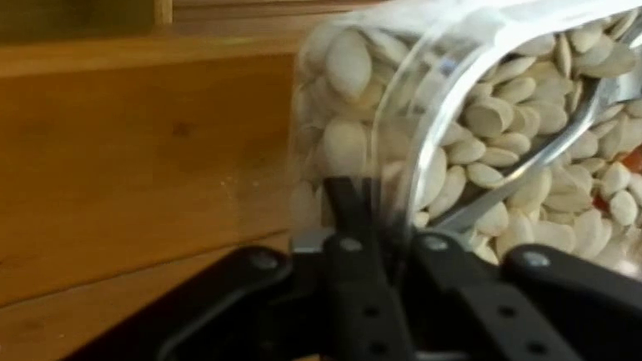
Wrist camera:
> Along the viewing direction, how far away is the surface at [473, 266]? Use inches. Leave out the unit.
5.0
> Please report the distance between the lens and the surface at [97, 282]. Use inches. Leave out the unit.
8.1
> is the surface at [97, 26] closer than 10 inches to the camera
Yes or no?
No
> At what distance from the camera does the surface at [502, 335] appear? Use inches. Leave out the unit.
3.8
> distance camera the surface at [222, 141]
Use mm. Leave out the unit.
215
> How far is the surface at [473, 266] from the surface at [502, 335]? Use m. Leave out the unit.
0.030
